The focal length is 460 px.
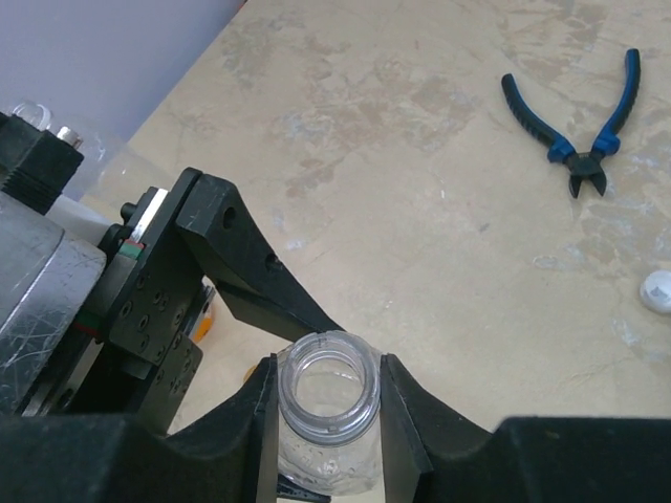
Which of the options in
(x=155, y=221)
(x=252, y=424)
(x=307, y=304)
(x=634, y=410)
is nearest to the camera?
(x=252, y=424)

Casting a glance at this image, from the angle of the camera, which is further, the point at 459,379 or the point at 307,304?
the point at 459,379

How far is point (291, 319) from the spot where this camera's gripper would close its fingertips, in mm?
45

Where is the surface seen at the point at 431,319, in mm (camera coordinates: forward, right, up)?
(405, 86, -60)

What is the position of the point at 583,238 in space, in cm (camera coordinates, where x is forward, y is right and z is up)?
(38.3, 21.1, 1.1)

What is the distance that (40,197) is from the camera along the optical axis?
88 mm

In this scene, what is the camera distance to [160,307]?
0.16 meters

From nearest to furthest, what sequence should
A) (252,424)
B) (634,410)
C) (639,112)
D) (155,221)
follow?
(252,424)
(155,221)
(634,410)
(639,112)

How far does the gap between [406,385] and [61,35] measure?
2.043ft

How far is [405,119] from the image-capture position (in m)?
0.49

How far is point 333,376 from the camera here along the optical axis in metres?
0.13

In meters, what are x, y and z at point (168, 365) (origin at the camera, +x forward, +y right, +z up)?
(0.180, -0.067, -0.045)

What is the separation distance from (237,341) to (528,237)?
299 millimetres

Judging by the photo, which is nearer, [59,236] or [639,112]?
[59,236]

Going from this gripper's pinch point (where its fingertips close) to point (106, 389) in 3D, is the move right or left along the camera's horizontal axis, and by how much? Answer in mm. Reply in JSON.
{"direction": "left", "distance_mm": 77}

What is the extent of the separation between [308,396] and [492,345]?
289 mm

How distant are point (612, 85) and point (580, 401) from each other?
289 mm

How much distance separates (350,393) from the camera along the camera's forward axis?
0.13 metres

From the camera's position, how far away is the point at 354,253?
45.5cm

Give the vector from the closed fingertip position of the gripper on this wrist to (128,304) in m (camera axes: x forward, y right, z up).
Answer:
(-0.010, -0.061, 0.022)

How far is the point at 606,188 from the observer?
0.39m

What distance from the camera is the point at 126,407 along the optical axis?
164 millimetres

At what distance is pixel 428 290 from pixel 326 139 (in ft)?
0.70

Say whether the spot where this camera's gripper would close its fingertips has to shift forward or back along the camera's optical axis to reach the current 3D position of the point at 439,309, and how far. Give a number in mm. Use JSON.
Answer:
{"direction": "forward", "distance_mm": 260}

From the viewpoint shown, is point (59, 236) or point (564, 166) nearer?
point (59, 236)

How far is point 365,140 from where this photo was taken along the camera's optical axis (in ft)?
1.63

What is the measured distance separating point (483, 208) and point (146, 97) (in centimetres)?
50.3
